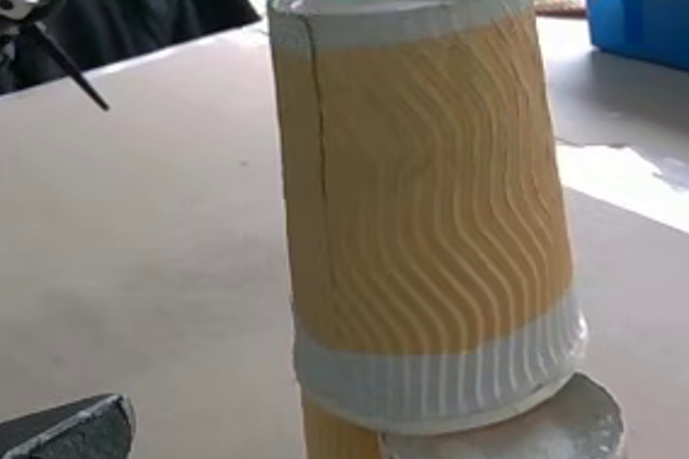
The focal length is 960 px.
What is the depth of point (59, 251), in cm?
50.7
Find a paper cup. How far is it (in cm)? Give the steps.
Position in the image: (437, 314)
Opposite edges: (287, 214), (559, 180)
Size in pixels = sqrt((559 - 287)**2 + (214 - 180)**2) = 274 px
Real size ~ 5.9 cm
Depth = focal length * real size / size in pixels = 960 * 5.9 / 274 = 20.7 cm
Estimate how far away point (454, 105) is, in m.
0.184
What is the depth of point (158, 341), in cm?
41.4
